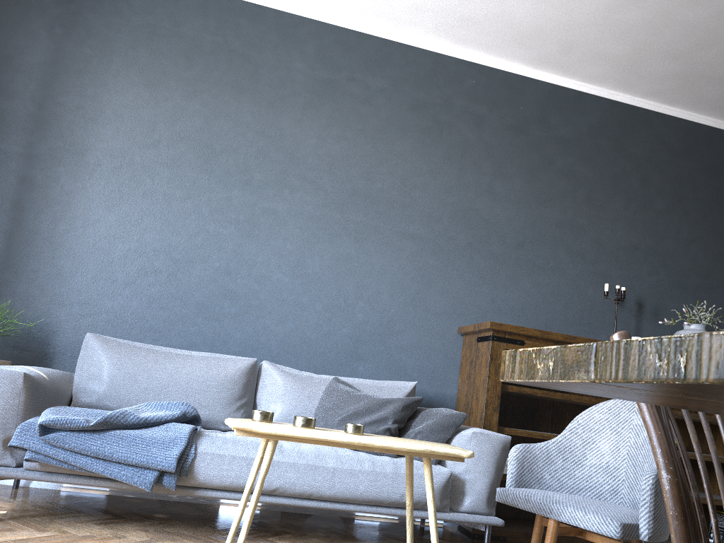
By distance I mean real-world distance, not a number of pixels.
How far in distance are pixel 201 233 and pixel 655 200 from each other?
10.1 ft

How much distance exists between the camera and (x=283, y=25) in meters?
3.89

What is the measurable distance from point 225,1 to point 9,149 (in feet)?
5.01

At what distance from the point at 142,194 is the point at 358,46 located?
1.64m

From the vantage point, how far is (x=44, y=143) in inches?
136

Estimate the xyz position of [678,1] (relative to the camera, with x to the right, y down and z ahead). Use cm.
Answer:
(172, -152, 341)

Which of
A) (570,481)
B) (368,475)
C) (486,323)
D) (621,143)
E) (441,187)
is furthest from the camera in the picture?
(621,143)

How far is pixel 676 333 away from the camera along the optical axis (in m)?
3.97

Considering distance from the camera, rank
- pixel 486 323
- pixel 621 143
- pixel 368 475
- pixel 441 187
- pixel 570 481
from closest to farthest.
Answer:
pixel 570 481, pixel 368 475, pixel 486 323, pixel 441 187, pixel 621 143

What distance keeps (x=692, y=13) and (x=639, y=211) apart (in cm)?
131

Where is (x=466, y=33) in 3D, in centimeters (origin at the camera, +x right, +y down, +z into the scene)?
(66, -157, 396)

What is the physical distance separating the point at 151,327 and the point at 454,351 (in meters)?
1.78

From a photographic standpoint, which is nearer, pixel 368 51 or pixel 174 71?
pixel 174 71

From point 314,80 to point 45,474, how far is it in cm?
264

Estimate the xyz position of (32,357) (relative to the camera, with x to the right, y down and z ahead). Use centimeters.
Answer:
(-172, 40, 327)

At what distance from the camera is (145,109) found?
3604 millimetres

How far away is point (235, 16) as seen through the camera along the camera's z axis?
3.82 metres

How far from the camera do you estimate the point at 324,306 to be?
3.69 meters

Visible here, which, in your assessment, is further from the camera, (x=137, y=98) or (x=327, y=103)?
(x=327, y=103)

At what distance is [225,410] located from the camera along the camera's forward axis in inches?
122

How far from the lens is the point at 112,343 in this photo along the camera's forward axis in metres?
3.07

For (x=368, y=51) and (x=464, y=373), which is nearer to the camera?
(x=464, y=373)

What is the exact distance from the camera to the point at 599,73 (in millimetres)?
4200
